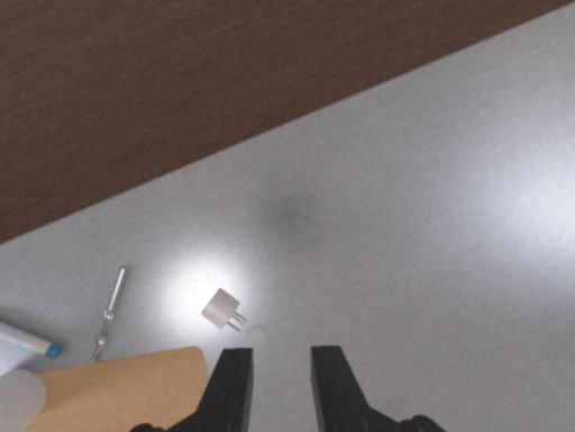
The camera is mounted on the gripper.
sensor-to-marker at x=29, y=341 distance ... 39.3 centimeters.
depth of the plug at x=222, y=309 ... 36.7 centimeters.
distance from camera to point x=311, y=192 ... 39.7 centimeters.
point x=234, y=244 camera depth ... 40.0 centimeters.
